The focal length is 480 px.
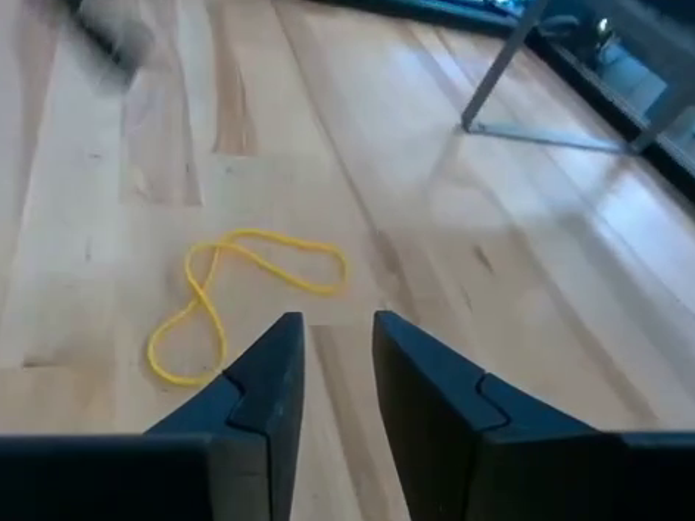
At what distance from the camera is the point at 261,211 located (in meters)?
0.274

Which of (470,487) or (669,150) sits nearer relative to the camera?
(470,487)

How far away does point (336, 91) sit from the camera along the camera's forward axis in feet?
1.301

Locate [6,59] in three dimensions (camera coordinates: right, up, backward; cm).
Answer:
(-22.0, 13.0, -28.7)

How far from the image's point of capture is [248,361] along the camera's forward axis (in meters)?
0.078

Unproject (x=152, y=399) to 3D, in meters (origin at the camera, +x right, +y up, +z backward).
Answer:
(-0.077, -0.055, -0.183)

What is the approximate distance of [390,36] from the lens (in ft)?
1.681

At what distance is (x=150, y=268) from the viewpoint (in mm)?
222

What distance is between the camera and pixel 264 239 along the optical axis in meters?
0.260

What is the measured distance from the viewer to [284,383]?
71mm

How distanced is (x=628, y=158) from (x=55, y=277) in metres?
0.511

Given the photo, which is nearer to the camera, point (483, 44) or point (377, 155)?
point (377, 155)

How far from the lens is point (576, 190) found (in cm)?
41.6

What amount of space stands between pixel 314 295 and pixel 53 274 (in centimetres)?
12.2

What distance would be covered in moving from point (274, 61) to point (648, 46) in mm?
261

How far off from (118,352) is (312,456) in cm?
9.0

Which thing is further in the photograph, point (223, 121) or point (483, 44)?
point (483, 44)
